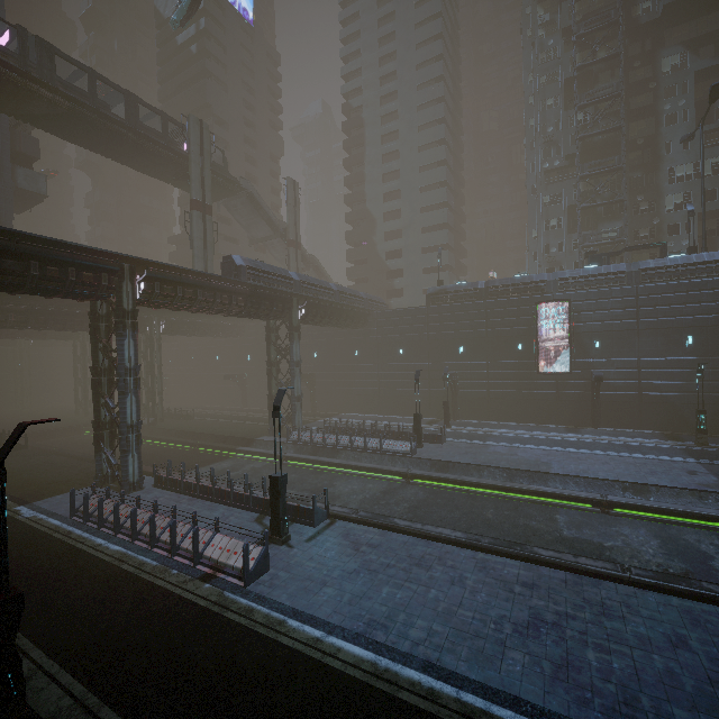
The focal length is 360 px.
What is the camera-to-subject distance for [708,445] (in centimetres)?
2406

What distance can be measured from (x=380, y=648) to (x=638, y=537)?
1294cm

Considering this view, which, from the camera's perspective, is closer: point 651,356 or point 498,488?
point 498,488

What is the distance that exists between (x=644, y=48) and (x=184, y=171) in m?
52.0

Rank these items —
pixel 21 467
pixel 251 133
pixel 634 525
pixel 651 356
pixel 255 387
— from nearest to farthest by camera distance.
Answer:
pixel 634 525
pixel 21 467
pixel 651 356
pixel 255 387
pixel 251 133

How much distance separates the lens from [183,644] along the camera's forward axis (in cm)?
860

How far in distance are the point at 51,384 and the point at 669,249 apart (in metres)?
92.6

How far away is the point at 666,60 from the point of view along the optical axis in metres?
39.4

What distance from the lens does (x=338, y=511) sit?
16.6 m

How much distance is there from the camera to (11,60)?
24.4 metres

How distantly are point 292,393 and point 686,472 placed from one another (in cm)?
2591

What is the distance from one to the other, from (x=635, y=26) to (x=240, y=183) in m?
47.0

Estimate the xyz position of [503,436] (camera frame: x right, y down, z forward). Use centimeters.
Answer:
(1164, 620, 2898)

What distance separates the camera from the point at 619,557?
1351 cm

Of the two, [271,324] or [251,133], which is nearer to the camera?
[271,324]

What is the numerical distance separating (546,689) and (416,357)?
108 feet

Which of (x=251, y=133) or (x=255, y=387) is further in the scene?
(x=251, y=133)

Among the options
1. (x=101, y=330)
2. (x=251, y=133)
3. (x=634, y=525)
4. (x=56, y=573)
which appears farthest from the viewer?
(x=251, y=133)

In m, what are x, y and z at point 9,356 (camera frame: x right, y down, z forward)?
(-56.79, -0.46, 58.34)

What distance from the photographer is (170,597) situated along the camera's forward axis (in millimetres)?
10359

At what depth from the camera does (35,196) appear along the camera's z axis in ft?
123

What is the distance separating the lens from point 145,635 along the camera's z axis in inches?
352

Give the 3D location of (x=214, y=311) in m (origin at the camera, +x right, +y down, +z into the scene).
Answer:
(-9.90, -3.25, 24.47)
